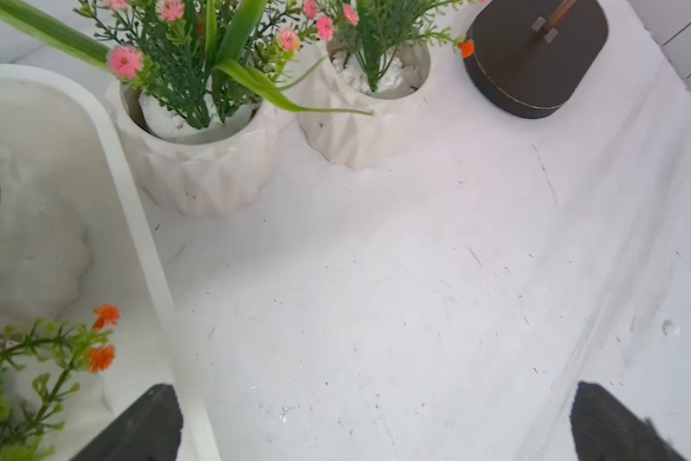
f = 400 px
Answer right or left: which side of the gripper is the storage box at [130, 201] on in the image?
left

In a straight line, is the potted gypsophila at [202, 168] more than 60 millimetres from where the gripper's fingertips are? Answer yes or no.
yes

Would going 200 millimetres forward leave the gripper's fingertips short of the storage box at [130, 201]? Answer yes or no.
no

